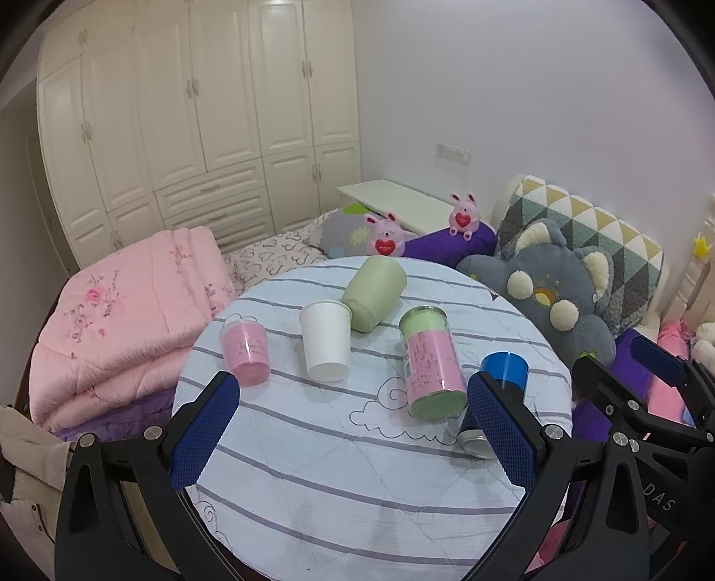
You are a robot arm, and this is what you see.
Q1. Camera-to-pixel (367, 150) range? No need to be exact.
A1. 1.9 m

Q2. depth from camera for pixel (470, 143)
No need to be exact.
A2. 1.1 m

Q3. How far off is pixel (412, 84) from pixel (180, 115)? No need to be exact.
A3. 1.4 m

